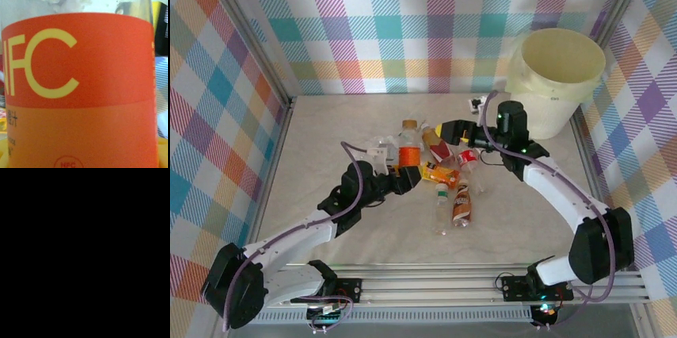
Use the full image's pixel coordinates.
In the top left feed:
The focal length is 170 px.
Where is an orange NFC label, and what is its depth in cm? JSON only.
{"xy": [79, 104], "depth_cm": 4.3}
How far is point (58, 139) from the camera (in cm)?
4.3
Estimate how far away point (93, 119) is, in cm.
4.3
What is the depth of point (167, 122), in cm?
68.1
